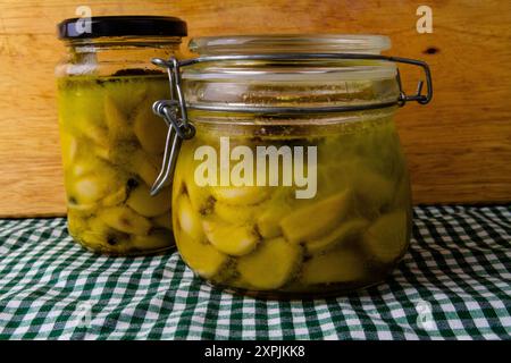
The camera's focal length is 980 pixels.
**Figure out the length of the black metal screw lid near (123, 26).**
6.5 cm

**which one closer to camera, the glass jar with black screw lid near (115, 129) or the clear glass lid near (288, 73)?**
the clear glass lid

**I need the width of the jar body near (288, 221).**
10.6 cm

